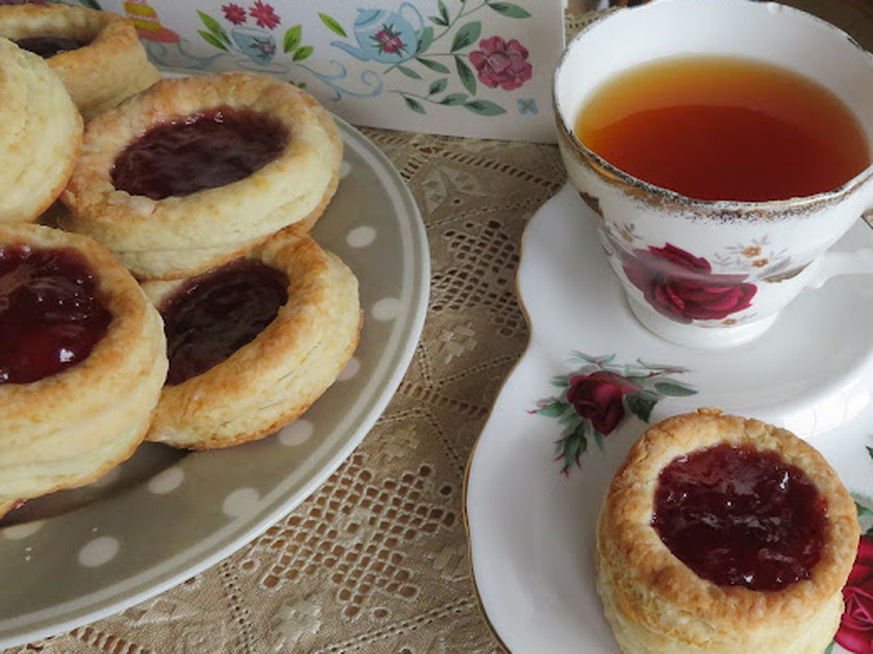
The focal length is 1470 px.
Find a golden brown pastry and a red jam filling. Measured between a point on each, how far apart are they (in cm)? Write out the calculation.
Golden brown pastry: pixel (724, 554), depth ≈ 32.8 cm
Red jam filling: pixel (741, 517), depth ≈ 33.5 cm
Gap across the image ≈ 0.9 cm
Depth gap = 33.5 - 32.8 = 0.7 cm
Distance = √(gap across the image² + depth gap²) = √(0.9² + 0.7²) = 1.1 cm
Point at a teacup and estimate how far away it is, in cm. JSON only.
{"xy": [741, 240], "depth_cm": 35.4}
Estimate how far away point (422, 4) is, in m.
0.423
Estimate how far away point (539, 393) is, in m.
0.383
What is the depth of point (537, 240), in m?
0.419
